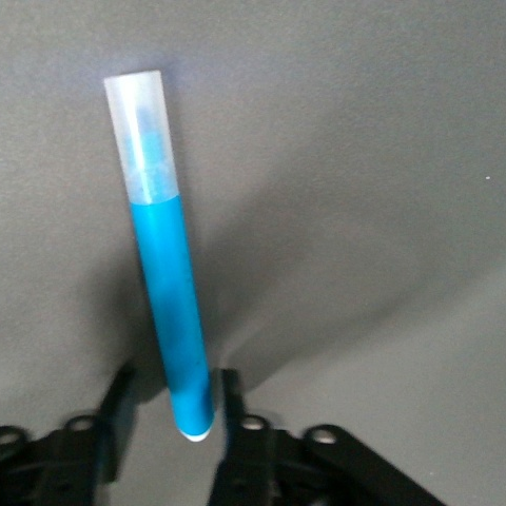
> Give your best guess for how wide the blue marker is.
1.5 centimeters
